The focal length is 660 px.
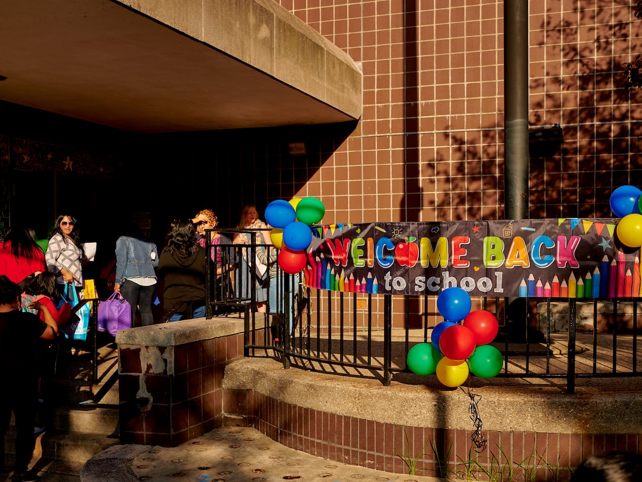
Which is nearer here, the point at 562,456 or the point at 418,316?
the point at 562,456

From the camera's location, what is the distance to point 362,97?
429 inches

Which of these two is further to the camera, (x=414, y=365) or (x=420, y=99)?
(x=420, y=99)

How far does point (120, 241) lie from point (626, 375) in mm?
5845

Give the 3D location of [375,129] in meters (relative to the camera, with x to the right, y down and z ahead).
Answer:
(0.90, -1.82, 10.82)

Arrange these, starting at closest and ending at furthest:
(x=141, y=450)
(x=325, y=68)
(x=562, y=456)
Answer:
(x=562, y=456), (x=141, y=450), (x=325, y=68)

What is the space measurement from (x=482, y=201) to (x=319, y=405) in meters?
5.94

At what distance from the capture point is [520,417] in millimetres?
4776

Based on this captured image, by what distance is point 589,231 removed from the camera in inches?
195

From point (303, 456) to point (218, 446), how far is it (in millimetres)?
793

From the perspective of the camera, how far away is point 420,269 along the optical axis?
527 centimetres

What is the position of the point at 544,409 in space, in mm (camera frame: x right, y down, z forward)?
(1601, 1206, 4729)

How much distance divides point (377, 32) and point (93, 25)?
5.97 meters

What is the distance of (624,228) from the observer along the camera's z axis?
4.79 meters

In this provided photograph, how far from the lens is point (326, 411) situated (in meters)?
5.38

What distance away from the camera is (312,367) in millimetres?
5992

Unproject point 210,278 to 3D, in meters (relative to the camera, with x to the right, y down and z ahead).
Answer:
(-1.19, 0.41, 7.12)

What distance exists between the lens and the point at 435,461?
4943 millimetres

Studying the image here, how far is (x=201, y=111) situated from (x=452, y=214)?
13.9ft

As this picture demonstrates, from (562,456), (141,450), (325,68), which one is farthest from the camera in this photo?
(325,68)

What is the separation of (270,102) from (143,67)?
2431 mm

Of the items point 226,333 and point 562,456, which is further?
point 226,333

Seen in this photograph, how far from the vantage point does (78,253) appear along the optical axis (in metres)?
8.26
